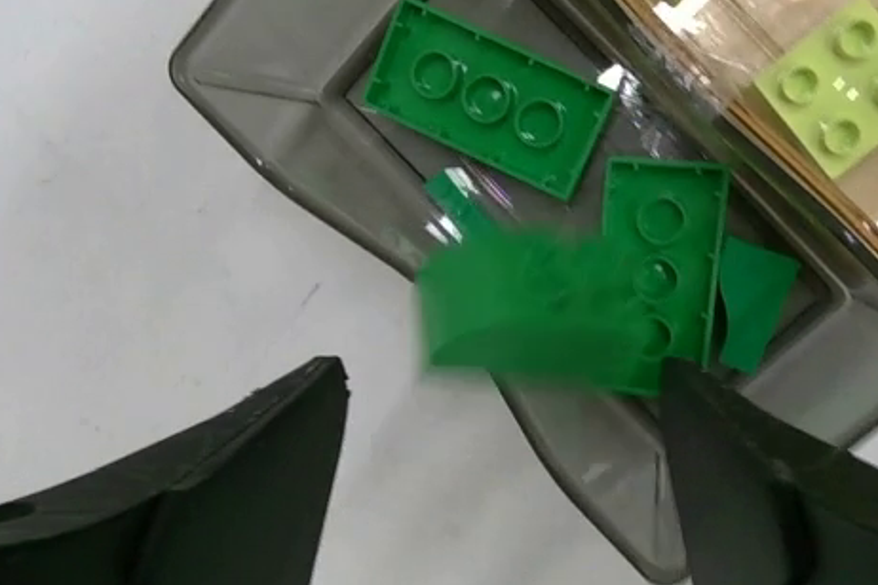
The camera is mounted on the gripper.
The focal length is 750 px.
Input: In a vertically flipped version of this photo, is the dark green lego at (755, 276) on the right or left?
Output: right
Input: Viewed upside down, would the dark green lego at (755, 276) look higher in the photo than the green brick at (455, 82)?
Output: yes
